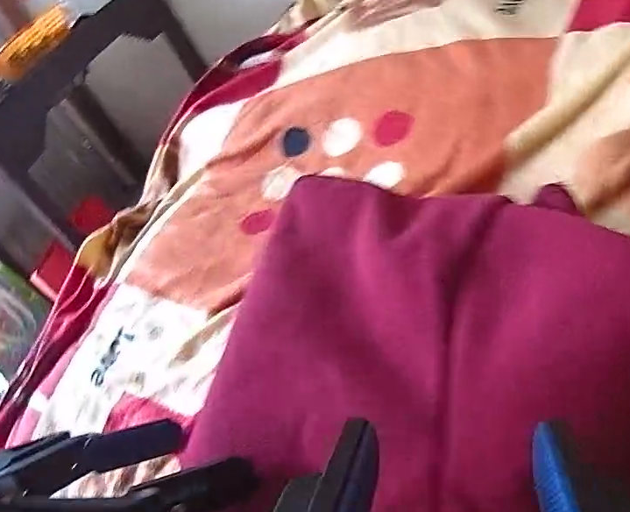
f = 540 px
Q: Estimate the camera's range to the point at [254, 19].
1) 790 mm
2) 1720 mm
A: 2
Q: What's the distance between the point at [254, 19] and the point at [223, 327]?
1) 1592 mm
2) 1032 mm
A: 1
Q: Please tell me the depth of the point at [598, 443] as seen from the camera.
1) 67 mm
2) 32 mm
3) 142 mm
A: 3
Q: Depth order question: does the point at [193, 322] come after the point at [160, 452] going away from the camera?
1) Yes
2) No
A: 1
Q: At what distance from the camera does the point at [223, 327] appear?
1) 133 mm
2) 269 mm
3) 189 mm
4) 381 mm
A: 4
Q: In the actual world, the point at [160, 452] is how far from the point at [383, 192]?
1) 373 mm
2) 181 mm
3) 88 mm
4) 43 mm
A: 2
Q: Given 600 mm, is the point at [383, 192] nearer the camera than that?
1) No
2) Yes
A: 2
